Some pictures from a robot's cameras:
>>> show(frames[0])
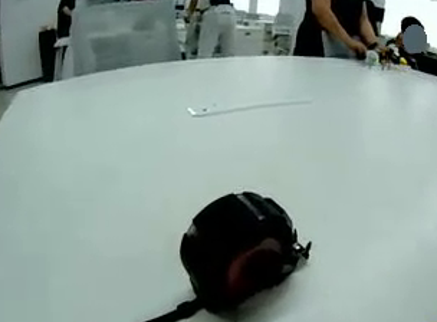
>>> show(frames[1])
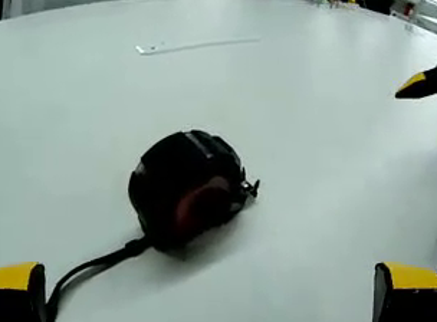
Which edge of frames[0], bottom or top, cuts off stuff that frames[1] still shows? bottom
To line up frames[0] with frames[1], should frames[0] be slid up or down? up
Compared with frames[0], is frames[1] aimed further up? no
